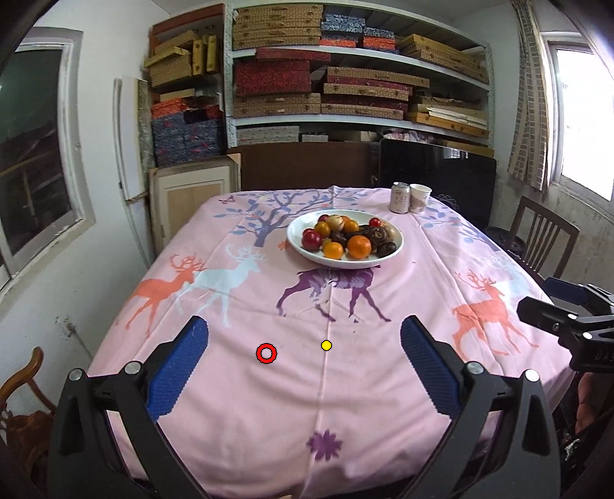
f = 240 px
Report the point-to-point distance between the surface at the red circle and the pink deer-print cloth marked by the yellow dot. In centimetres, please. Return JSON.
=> {"estimate_cm": 8.0}
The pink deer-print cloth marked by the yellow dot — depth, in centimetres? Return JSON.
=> {"estimate_cm": 29.5}
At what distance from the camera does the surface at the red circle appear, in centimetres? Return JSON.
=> {"estimate_cm": 28.3}
